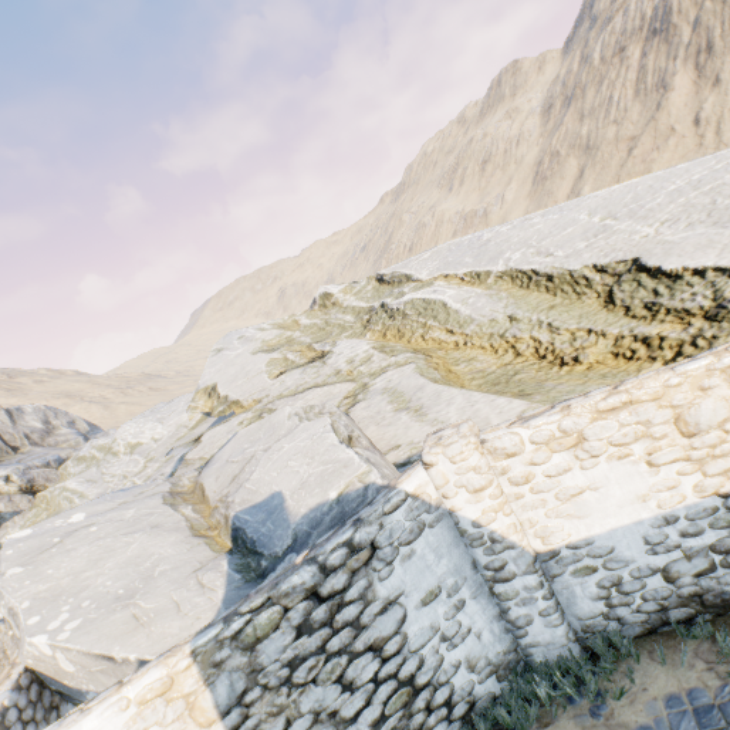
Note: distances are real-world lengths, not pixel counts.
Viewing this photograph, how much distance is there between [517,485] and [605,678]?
2.37 meters

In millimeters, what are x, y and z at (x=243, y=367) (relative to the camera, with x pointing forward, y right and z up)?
(14852, -3823, -39)

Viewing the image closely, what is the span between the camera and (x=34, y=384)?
6681 centimetres

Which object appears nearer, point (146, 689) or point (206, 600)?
point (146, 689)

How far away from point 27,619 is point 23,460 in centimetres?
1845

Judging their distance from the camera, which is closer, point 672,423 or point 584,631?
point 672,423

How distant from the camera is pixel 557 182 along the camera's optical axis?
49.0 metres

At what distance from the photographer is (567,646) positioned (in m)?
5.53

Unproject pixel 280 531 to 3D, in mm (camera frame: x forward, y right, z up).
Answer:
(6399, -1132, -2275)

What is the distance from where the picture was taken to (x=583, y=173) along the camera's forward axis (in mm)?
45070

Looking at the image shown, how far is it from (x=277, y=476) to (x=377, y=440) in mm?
1969

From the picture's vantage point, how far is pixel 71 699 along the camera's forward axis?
6.93 metres

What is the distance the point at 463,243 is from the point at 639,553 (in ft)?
30.0

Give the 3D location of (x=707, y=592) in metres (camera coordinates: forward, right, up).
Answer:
(5.09, 4.00, -2.64)

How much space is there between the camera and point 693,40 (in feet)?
120

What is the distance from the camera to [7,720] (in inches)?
218

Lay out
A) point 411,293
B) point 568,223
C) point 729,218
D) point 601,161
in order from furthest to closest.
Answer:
point 601,161 → point 411,293 → point 568,223 → point 729,218

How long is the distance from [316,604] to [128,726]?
187 centimetres

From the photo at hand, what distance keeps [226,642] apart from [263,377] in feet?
30.4

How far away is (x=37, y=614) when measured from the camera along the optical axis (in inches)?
259

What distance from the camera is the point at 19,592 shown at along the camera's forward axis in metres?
6.98

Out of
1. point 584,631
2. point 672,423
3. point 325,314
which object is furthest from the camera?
point 325,314

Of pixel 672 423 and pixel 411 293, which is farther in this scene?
pixel 411 293
